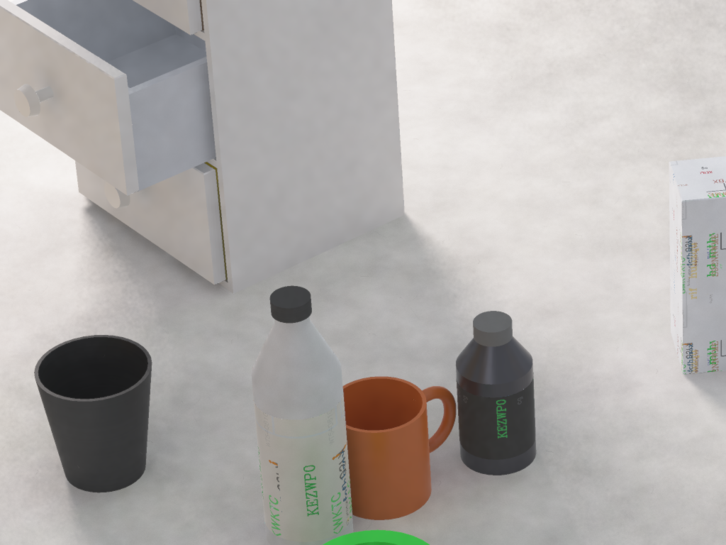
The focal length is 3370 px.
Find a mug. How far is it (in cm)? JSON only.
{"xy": [391, 444], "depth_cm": 253.9}
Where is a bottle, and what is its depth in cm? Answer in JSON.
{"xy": [300, 428], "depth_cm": 247.6}
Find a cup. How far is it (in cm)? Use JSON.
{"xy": [98, 409], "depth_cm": 256.9}
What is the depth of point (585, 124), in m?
3.06
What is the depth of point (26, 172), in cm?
304.7
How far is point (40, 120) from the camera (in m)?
2.83
